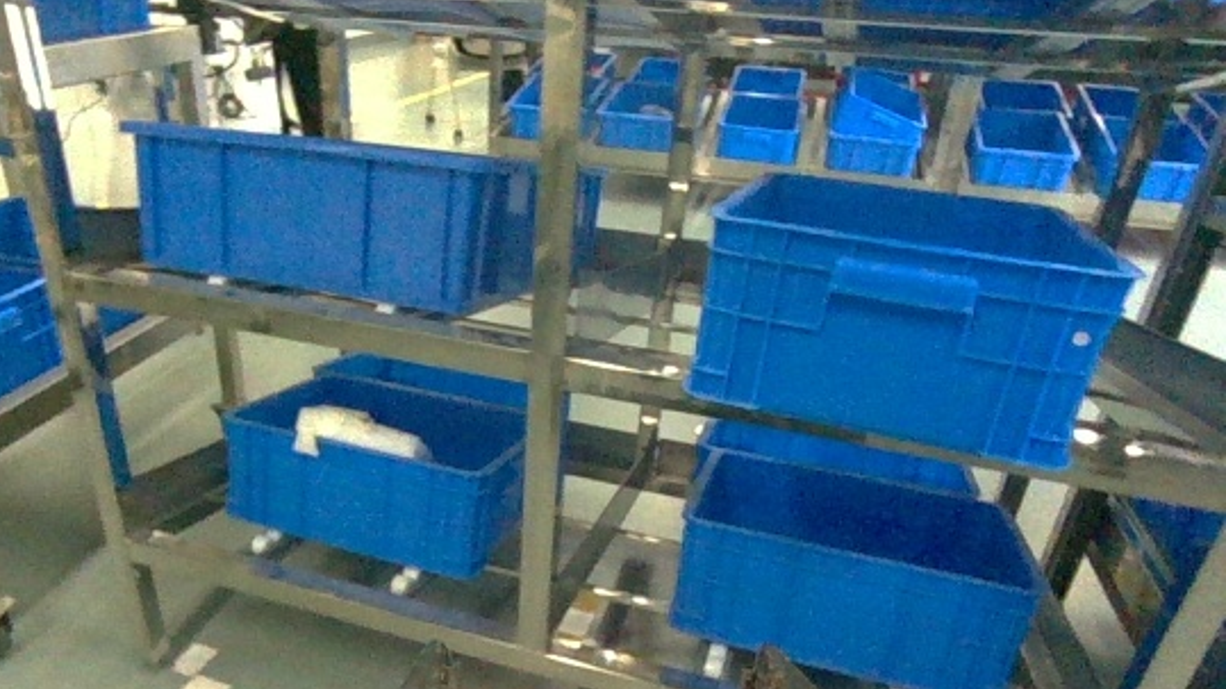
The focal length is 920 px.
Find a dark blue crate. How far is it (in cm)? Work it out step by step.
Pixel: (899, 585)
Endpoints: (686, 533), (1031, 616)
Span in pixels = √((1031 − 686)² + (616 − 533)²) = 355 px
Real span ≈ 41.1 cm
Depth = focal length × real span / span in pixels = 920 × 41.1 / 355 = 106.5 cm
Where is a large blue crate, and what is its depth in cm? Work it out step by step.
Pixel: (924, 317)
Endpoints: (710, 273), (1100, 348)
Span in pixels = √((1100 − 710)² + (348 − 273)²) = 397 px
Real span ≈ 30.9 cm
Depth = focal length × real span / span in pixels = 920 × 30.9 / 397 = 71.6 cm
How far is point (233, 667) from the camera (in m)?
1.50
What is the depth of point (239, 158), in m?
1.07
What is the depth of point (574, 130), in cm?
85.6
